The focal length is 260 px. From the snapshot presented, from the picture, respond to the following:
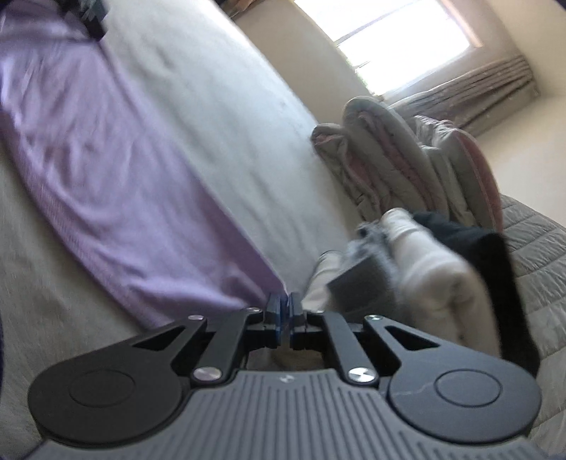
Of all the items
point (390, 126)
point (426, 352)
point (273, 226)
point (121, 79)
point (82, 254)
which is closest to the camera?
point (426, 352)

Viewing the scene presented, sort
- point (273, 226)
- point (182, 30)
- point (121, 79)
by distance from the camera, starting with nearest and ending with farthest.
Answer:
point (121, 79)
point (273, 226)
point (182, 30)

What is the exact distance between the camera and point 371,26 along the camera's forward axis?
1817 millimetres

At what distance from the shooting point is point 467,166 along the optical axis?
652mm

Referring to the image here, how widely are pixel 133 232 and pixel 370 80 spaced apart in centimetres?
259.9

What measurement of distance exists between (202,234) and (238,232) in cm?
4.0

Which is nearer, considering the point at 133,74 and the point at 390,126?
the point at 133,74

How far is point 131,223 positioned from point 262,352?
0.379 feet

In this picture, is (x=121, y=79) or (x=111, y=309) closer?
(x=111, y=309)

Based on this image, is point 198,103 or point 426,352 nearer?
point 426,352

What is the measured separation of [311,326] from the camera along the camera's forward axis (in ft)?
0.328

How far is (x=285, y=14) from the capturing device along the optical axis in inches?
71.52

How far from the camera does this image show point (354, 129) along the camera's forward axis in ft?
2.373

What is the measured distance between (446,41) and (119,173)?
292.0 cm

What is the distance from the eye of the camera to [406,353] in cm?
6.3

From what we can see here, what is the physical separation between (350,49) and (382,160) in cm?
200.3

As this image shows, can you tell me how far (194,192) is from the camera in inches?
7.60

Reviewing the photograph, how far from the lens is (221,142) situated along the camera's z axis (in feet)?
0.888

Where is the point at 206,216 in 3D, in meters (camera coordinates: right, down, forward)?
(-0.059, -0.014, 0.191)

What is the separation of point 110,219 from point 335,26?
8.928 feet

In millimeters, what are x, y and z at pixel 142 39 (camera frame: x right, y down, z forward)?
(-188, -260, 236)

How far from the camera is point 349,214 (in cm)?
60.8

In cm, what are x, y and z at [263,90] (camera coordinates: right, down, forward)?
(-5.7, -38.4, 61.9)
